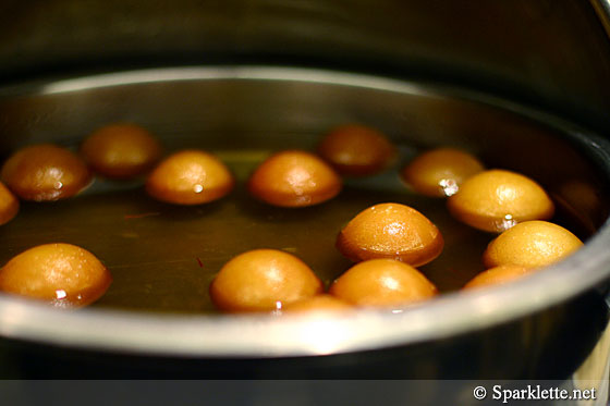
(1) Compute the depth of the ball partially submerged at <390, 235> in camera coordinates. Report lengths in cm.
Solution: 44.3 centimetres.
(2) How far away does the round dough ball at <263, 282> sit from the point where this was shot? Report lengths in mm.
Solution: 396 millimetres.
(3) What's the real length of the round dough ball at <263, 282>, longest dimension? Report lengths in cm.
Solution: 3.9 centimetres.
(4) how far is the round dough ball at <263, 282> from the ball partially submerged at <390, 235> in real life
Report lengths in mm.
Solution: 70 millimetres.
